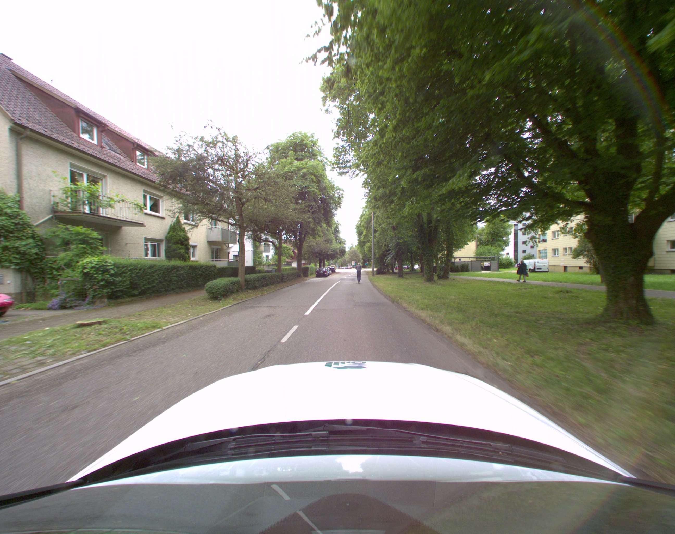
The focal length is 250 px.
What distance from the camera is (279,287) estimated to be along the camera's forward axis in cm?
1860

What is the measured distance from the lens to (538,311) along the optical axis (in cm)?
786

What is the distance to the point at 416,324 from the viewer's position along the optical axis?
6.80 meters

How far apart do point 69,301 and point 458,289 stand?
1809 cm

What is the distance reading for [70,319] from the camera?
7.40 m

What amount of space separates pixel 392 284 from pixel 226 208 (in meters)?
13.1

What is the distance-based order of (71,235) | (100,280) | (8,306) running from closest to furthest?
(8,306), (100,280), (71,235)

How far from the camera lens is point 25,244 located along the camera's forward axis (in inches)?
366

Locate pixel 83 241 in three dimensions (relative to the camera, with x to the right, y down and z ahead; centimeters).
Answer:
(-1030, -97, 1007)

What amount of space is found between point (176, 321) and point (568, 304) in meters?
13.1

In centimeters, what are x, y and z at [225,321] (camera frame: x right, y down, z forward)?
(-336, 159, 729)

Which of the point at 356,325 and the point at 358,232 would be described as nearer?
the point at 356,325

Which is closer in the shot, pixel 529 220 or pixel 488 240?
pixel 529 220

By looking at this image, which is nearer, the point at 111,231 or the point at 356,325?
the point at 356,325

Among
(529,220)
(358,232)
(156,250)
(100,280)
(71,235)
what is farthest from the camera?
(358,232)

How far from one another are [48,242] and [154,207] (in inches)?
295

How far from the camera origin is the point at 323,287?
18.5 metres

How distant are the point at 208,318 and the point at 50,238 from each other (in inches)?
319

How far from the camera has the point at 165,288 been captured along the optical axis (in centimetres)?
1310

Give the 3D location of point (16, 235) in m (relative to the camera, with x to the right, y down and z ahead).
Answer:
(-11.92, -1.10, 9.25)

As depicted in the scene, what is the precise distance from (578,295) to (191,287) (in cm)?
1982

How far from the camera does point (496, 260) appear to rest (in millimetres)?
52018

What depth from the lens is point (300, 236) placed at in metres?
30.8
